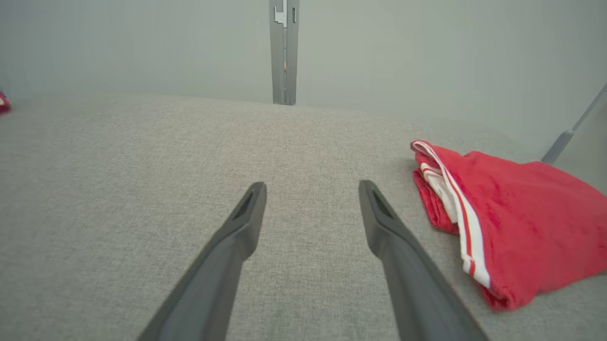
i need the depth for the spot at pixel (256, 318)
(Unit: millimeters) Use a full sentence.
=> The z-distance from the camera to the spot at pixel (256, 318) is 155mm.
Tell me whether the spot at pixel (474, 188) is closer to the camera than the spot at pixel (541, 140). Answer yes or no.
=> yes
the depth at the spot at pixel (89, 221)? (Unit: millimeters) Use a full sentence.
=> The distance between the lens and the spot at pixel (89, 221) is 200mm.
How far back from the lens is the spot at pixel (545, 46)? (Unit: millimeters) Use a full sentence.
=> In camera coordinates, the spot at pixel (545, 46) has a depth of 608mm.
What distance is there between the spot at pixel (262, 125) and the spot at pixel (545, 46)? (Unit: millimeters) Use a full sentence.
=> In the real scene, the spot at pixel (262, 125) and the spot at pixel (545, 46) are separated by 822mm, point to point.
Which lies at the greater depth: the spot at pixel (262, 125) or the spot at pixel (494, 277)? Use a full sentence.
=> Of the spot at pixel (262, 125) and the spot at pixel (494, 277), the one sitting further away is the spot at pixel (262, 125).
